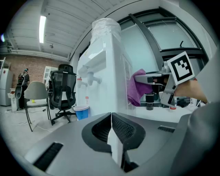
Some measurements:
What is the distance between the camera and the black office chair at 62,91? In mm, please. 719 mm.
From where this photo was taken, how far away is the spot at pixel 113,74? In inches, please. Close to 5.2 in.
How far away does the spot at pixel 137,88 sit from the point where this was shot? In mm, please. About 194 mm.
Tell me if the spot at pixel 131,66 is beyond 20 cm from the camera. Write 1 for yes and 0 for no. 1
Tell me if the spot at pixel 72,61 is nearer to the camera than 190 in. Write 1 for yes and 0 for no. 1
